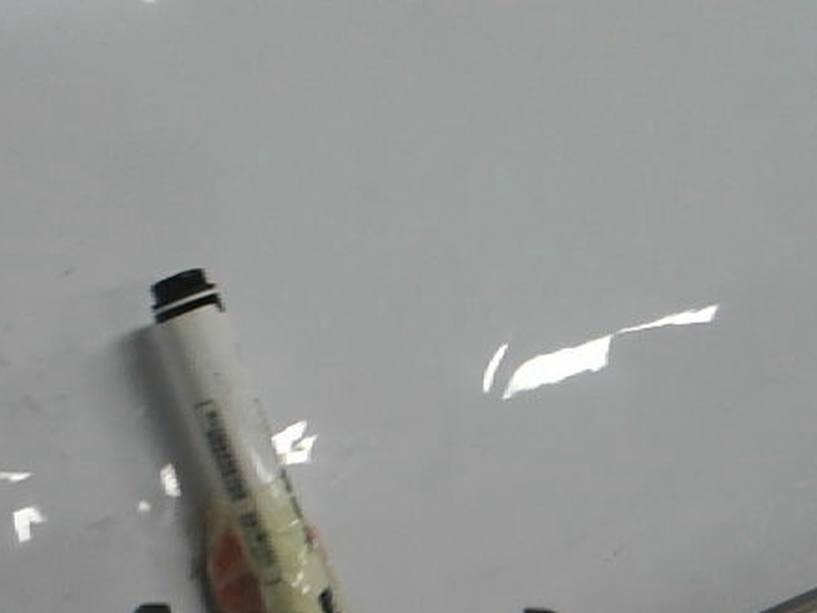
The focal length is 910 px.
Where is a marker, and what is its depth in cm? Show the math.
Location: (192, 330)
Opposite edges: (250, 561), (311, 537)
Size in pixels = √((311 - 250)² + (561 - 537)²) = 66 px
Actual size ≈ 1.5 cm
Depth = focal length × actual size / size in pixels = 910 × 1.5 / 66 = 20.7 cm
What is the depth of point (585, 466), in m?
0.268
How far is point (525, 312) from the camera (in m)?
0.261
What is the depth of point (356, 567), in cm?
23.6
